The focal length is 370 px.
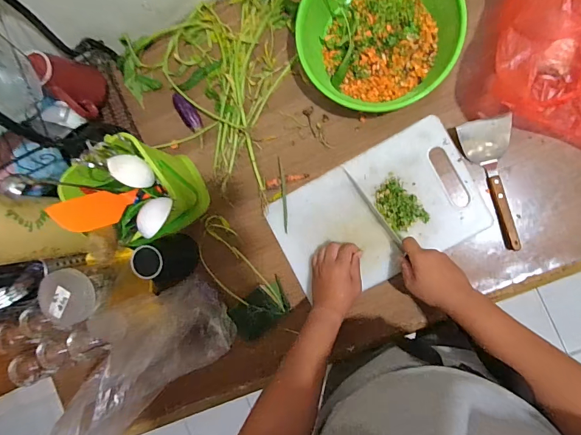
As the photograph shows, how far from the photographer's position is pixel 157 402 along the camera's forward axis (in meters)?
0.662

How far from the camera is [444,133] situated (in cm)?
63.7

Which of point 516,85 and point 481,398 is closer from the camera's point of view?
point 481,398

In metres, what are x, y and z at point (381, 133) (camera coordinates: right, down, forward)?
(0.169, -0.155, 0.670)

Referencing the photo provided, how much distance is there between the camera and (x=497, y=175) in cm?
61.9

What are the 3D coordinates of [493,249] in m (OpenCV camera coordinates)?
(0.363, 0.057, 0.630)

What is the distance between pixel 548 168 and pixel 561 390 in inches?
15.15

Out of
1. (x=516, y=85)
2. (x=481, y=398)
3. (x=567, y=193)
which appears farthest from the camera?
(x=567, y=193)

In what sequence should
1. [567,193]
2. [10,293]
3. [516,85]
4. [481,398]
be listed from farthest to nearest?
[10,293] > [567,193] > [516,85] > [481,398]

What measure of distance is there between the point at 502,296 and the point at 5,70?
0.865m

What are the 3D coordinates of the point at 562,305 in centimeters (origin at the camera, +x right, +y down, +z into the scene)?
(104.3, 33.9, 133.5)

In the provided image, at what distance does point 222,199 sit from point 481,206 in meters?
0.478

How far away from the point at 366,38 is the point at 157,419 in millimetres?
771

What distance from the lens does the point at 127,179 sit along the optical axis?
0.564 m

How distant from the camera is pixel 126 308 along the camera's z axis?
2.071ft

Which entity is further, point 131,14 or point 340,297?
point 131,14

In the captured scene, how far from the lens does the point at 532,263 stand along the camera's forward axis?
614 mm

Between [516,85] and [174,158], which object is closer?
[516,85]

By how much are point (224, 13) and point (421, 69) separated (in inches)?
16.00

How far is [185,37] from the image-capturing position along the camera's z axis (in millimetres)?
738

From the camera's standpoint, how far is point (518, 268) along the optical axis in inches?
24.31

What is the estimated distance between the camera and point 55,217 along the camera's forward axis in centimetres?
53.1

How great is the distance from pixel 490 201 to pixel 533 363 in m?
0.293
